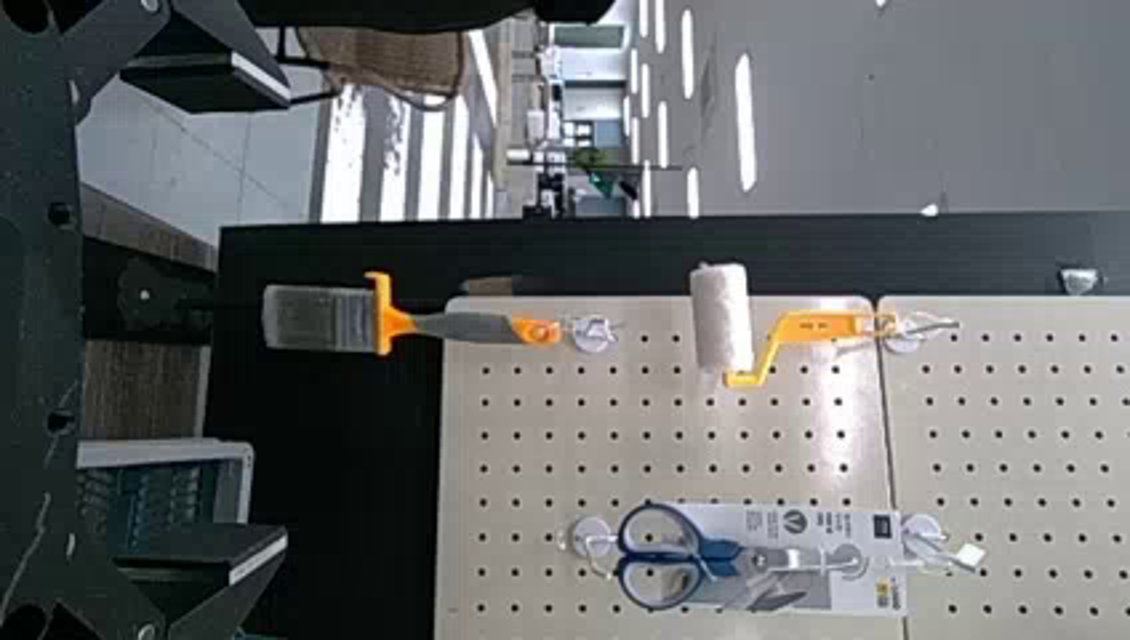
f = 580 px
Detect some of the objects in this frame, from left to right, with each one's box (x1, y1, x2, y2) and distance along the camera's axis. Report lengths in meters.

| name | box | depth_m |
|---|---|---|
| white pegboard | [437, 299, 901, 640] | 0.518 |
| metal pegboard hook | [557, 517, 618, 579] | 0.496 |
| metal pegboard hook | [565, 315, 624, 355] | 0.529 |
| blue scissors | [616, 504, 746, 611] | 0.405 |
| paint roller | [690, 264, 895, 387] | 0.428 |
| white pegboard | [879, 299, 1130, 640] | 0.511 |
| metal pegboard hook | [898, 515, 986, 576] | 0.491 |

